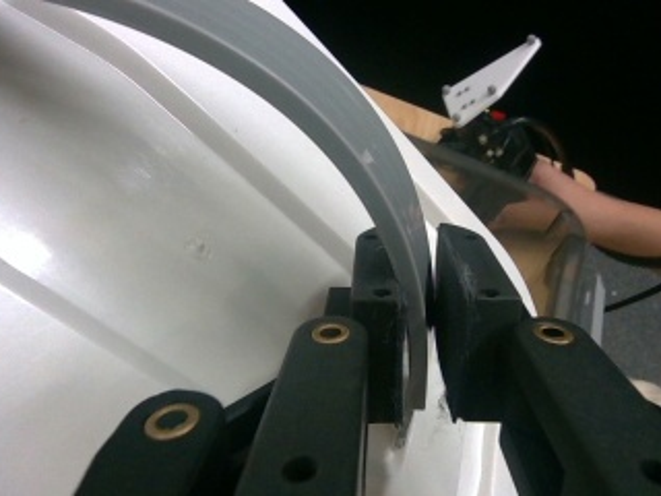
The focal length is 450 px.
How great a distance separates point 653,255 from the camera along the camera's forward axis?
15.51 inches

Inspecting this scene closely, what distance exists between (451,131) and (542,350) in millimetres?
400

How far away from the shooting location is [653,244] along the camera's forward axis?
387 millimetres

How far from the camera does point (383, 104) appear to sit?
0.59 meters

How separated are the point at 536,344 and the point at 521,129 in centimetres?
33.0

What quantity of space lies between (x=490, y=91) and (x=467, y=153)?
6.5 centimetres

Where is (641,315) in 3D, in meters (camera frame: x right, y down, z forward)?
(0.875, 0.190, 1.178)

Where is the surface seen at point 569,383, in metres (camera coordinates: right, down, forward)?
(0.033, 0.019, 0.058)

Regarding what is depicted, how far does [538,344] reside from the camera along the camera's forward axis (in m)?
0.07

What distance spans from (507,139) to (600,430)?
342mm

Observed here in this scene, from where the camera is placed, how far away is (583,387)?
58mm

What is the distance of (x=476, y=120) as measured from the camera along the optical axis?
359mm

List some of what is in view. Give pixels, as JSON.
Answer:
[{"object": "white lid", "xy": [91, 257]}]

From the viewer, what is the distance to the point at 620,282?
1.11 meters

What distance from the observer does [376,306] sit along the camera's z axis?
0.259 ft
